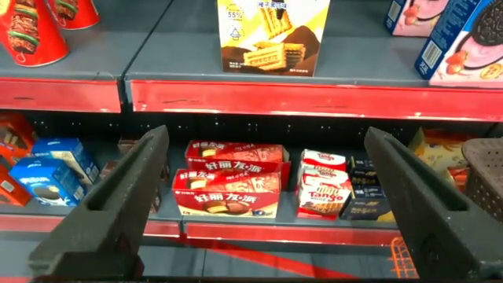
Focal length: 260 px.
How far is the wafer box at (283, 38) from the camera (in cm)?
30.4
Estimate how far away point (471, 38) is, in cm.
28.1
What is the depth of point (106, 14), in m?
0.466
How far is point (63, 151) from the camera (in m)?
0.629
